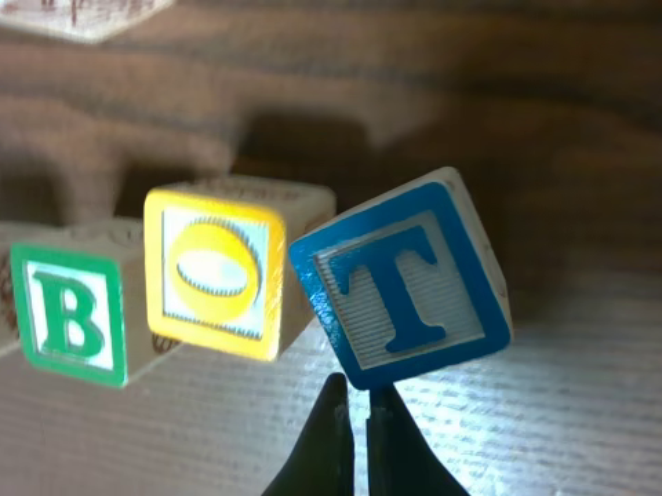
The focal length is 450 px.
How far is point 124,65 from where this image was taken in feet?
0.378

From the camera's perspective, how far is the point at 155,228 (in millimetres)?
88

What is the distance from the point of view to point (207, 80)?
0.109 meters

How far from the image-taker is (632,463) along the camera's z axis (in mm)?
98

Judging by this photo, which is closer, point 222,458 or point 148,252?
point 148,252

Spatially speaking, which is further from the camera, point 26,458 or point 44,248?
point 26,458

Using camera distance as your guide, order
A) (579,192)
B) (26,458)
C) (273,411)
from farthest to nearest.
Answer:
(26,458)
(273,411)
(579,192)

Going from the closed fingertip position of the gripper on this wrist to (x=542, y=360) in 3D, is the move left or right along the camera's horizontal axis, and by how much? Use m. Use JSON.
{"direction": "right", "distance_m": 0.045}

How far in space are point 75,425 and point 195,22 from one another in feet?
0.443

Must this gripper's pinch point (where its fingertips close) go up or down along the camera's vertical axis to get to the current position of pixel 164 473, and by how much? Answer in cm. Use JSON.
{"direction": "down", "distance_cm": 3.9}

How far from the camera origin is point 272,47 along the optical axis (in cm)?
10.2

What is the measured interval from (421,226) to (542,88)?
41 millimetres

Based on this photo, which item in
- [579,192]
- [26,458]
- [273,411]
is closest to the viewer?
[579,192]

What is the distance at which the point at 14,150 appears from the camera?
0.438 ft

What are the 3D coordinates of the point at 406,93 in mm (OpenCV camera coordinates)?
(16, -33, 95)

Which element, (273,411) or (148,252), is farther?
(273,411)

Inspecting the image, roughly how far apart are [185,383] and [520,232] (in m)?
0.102

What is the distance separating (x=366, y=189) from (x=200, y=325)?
4.6 cm

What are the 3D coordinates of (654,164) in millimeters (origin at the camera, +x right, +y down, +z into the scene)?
(62, -16, 84)

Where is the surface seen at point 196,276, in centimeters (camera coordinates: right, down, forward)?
(-2.6, 0.5, 8.8)

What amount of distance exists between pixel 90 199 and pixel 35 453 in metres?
0.104

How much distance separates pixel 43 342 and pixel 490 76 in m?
0.114

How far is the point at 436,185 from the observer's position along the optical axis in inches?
2.86

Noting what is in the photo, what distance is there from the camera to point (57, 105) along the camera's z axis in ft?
0.409

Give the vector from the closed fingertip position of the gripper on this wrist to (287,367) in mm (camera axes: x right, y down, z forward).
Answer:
(-14, -2, 26)

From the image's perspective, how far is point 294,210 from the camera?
0.086m

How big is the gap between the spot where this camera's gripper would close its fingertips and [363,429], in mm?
28
